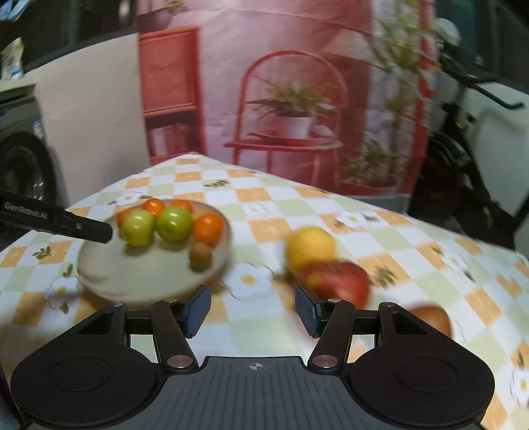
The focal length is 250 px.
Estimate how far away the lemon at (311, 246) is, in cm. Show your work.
Real size ≈ 5.2 cm
Opposite edges: (285, 256), (333, 238)
Size in the image = √((333 - 285)² + (256 - 238)²) = 51 px
Depth = focal length × real size / size in the image = 250 × 5.2 / 51 = 25.5 cm
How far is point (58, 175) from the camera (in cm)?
98.9
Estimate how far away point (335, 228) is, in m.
0.34
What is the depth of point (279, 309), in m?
0.23
